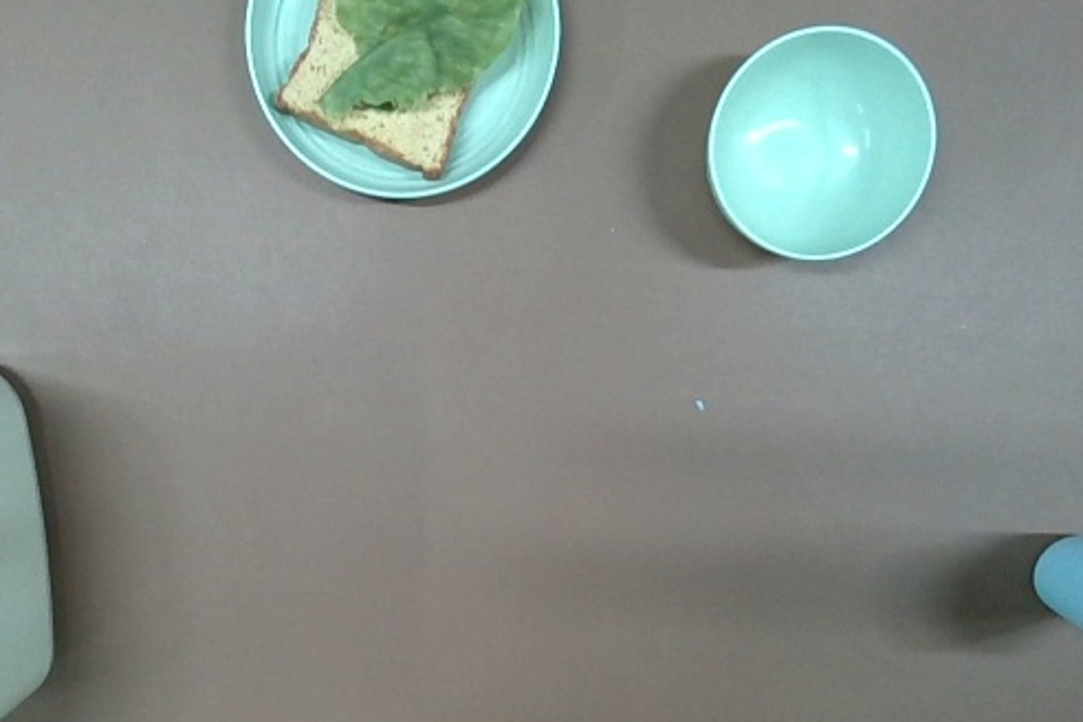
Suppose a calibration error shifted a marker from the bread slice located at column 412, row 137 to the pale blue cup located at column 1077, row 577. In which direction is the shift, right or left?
right
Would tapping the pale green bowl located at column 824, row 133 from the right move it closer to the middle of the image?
yes
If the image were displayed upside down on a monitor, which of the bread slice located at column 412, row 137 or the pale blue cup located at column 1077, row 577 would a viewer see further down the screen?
the bread slice
